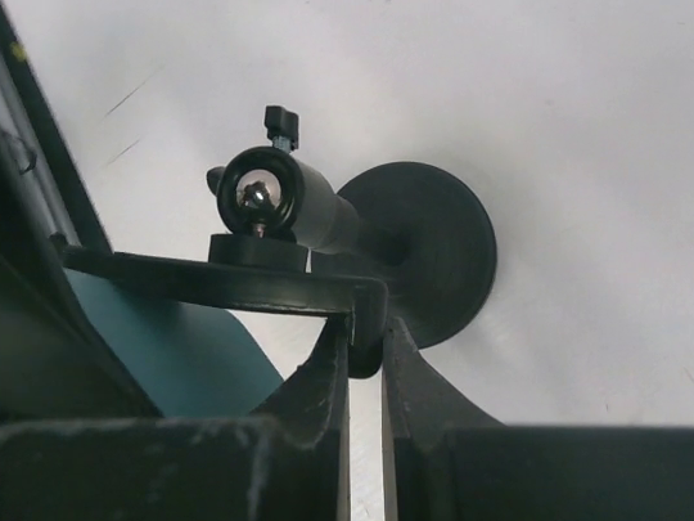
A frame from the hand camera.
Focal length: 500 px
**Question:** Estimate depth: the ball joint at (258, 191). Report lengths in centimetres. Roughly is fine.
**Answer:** 13

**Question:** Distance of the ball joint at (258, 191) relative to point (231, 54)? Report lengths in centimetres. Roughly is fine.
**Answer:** 30

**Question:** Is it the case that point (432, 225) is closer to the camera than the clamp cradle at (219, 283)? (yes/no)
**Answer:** No.

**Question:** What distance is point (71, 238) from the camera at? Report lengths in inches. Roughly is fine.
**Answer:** 16

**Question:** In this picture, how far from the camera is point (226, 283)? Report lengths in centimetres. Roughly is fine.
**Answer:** 12

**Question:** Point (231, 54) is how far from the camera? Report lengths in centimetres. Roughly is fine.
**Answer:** 38

